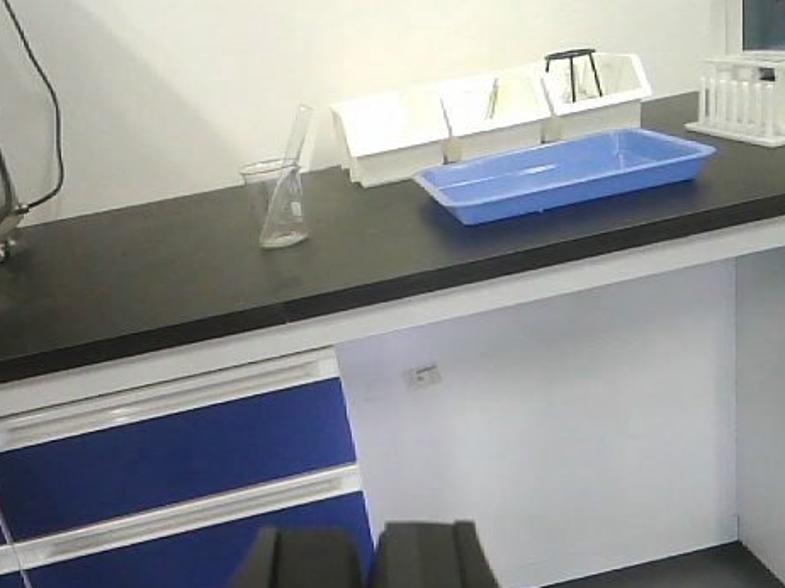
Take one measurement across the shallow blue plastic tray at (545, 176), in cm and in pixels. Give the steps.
Actual size ≈ 32.5 cm
Endpoints: (435, 199), (700, 144)
Apparent size = √((700 - 435)² + (199 - 144)²) = 271 px
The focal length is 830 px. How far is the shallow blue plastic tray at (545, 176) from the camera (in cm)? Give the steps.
Depth = focal length · actual size / apparent size = 830 · 32.5 / 271 = 99.5 cm
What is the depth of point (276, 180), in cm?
101.5
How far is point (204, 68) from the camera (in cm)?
144.5
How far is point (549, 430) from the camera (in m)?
1.383
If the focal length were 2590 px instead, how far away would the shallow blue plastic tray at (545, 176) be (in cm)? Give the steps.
Depth = focal length · actual size / apparent size = 2590 · 32.5 / 271 = 310.6 cm
